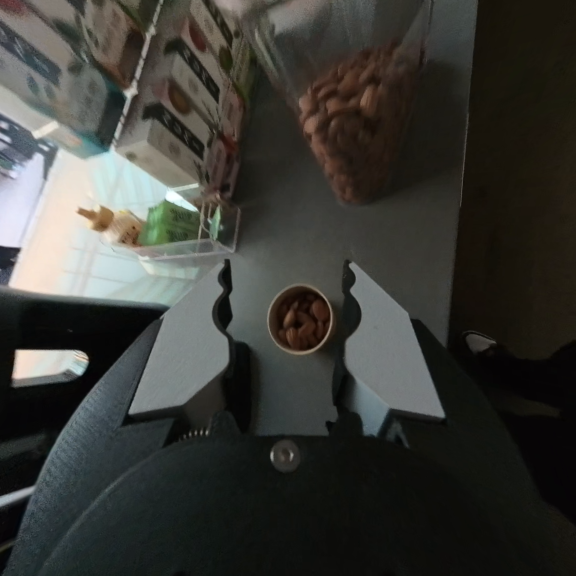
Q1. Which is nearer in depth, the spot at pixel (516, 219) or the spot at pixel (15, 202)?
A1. The spot at pixel (516, 219).

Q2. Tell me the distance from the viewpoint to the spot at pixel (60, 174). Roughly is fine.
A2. 72cm.

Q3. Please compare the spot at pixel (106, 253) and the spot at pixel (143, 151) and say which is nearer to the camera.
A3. The spot at pixel (143, 151).

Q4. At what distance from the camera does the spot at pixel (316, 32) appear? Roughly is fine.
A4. 16cm.

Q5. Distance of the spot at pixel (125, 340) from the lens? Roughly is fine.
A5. 36cm.

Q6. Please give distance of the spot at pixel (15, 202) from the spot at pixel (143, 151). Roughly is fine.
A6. 488cm.

